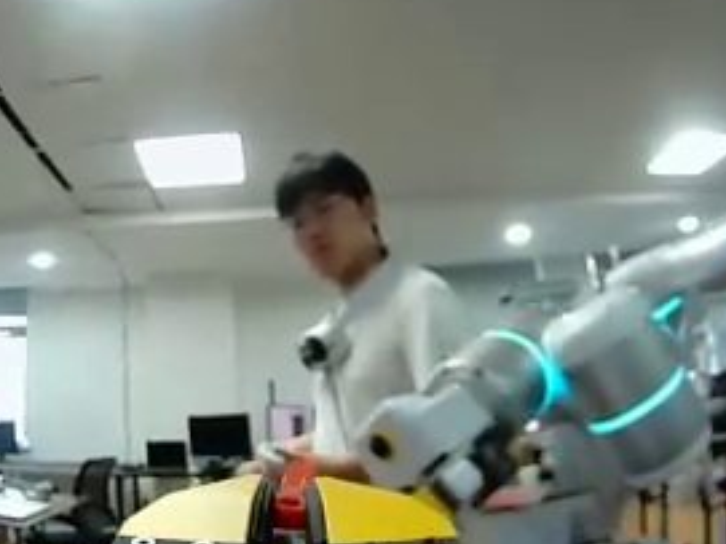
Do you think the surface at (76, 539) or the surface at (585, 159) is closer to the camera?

The surface at (76, 539)

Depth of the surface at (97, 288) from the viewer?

Approximately 4.97 m

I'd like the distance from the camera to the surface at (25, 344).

Approximately 4.73 m

